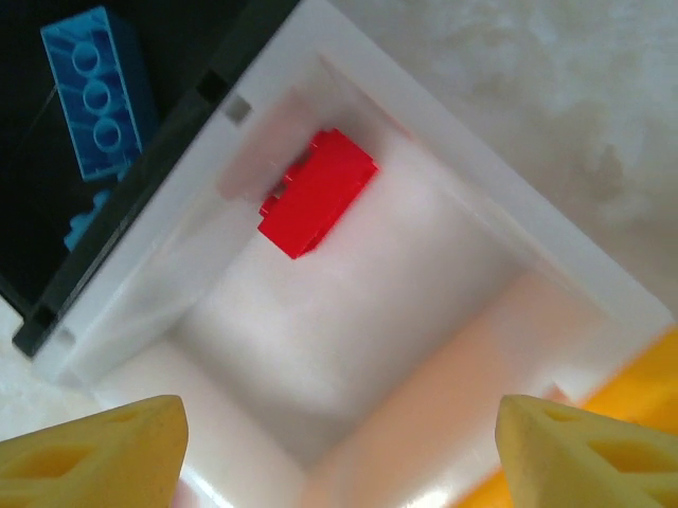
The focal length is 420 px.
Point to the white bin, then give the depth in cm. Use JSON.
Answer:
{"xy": [350, 350], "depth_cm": 19.7}

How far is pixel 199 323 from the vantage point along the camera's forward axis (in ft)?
0.686

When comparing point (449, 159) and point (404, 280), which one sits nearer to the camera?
point (449, 159)

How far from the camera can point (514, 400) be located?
8.7cm

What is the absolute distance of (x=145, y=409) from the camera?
0.082m

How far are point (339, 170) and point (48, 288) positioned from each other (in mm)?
105

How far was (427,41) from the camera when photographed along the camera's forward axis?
0.172 m

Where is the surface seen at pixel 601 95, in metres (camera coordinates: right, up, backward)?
(0.104, 0.065, -0.163)

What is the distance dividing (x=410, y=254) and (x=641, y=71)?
0.374ft

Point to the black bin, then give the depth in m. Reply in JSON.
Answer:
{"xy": [128, 206], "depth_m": 0.121}

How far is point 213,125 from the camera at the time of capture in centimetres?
11.3

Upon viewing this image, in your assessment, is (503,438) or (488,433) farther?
(488,433)

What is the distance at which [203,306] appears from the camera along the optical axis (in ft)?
0.680

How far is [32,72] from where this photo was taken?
197 millimetres

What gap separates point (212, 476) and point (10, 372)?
148mm

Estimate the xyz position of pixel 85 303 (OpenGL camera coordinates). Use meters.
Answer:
(-0.079, -0.014, -0.128)

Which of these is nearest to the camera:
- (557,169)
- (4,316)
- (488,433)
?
(488,433)

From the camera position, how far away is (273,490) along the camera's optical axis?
0.647ft

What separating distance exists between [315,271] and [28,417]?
0.636 feet
